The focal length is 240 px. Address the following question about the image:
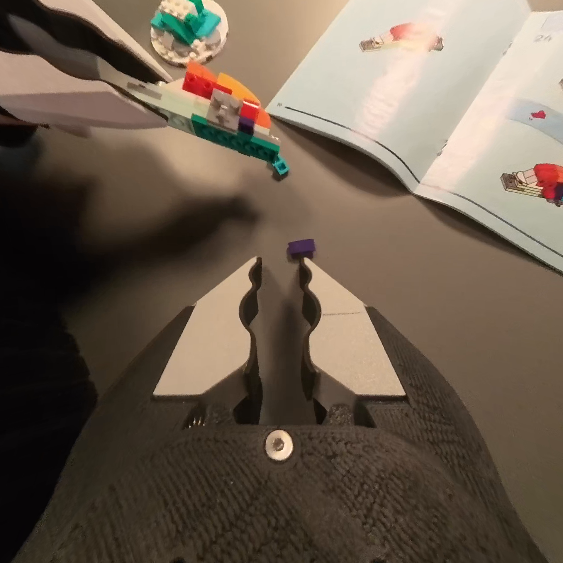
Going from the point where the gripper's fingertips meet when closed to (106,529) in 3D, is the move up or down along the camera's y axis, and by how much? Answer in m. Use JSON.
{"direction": "down", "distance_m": 0.055}

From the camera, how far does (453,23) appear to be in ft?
0.532

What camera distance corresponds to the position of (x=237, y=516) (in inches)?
1.61

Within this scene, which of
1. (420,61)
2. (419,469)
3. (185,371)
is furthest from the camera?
(420,61)

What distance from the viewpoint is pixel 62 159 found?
18.3 cm

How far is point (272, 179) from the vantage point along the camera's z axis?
0.168 metres

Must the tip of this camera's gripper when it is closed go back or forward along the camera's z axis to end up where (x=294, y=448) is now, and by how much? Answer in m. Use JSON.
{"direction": "back", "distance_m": 0.103}

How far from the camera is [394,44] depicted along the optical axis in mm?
166

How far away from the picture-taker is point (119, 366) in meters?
0.153

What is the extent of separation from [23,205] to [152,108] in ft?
0.467

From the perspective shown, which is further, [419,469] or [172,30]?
[172,30]

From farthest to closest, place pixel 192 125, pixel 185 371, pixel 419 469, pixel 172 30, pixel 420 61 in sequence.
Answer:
pixel 172 30 > pixel 420 61 > pixel 192 125 > pixel 185 371 > pixel 419 469

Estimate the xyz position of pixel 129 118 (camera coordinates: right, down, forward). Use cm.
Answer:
(-7.8, -8.3, 12.1)

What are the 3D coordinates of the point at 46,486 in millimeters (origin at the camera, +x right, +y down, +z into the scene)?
(-124, 108, 124)

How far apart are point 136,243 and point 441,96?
231 millimetres

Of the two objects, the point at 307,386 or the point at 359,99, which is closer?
the point at 307,386

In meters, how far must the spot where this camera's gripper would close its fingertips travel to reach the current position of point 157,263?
0.086

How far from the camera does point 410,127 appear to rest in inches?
6.09

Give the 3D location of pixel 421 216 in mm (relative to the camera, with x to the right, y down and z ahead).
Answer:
(92, -43, 156)

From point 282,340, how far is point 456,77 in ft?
0.695

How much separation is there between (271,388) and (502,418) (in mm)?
131

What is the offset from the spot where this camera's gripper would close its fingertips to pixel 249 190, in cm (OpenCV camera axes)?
(-2.3, -5.1, 1.5)

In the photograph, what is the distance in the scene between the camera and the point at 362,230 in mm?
157

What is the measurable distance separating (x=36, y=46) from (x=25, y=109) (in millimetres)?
48

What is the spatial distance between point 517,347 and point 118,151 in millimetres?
300

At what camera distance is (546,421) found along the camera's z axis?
13.1 centimetres

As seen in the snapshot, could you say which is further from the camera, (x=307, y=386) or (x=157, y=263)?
(x=157, y=263)
